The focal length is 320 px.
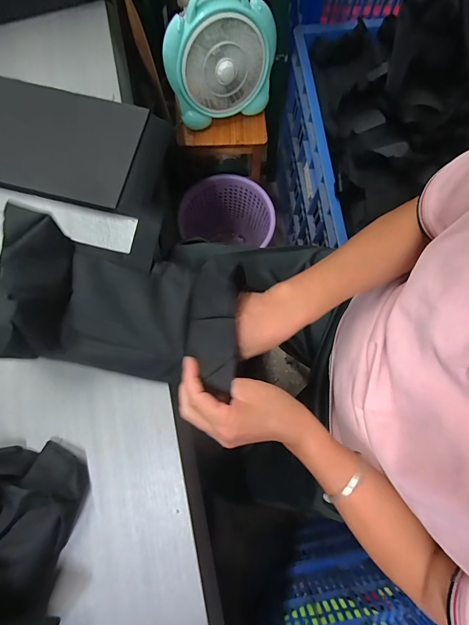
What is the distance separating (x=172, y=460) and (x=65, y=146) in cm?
43.2

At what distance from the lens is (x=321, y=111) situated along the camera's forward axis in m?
0.747

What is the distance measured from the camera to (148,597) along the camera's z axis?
0.323 metres

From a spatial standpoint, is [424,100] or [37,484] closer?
[37,484]

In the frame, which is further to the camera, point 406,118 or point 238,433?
point 406,118

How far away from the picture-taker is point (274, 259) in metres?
0.484

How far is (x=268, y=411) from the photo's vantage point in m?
0.309

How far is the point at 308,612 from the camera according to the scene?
575mm

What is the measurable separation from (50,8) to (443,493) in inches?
29.54

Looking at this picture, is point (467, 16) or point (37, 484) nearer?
point (37, 484)

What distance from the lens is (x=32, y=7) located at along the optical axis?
1.580ft

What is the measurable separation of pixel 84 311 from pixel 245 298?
17.0cm

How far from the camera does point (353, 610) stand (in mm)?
556

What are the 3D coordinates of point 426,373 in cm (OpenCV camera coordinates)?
(16.9, 5.5, 27.8)

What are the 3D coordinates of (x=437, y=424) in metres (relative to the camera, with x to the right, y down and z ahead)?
(0.166, 0.092, 0.256)

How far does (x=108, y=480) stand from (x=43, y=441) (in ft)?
0.288

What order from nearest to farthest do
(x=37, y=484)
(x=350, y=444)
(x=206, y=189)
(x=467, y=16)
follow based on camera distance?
(x=37, y=484), (x=350, y=444), (x=467, y=16), (x=206, y=189)

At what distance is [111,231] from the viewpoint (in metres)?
0.436

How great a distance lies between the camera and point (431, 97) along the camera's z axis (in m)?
0.700

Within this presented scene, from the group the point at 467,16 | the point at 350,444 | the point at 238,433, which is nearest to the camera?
the point at 238,433

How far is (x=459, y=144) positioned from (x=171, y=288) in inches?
26.38

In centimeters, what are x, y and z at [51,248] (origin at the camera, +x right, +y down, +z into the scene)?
(-17.5, -6.0, 31.8)

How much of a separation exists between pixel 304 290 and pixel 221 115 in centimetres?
65.9
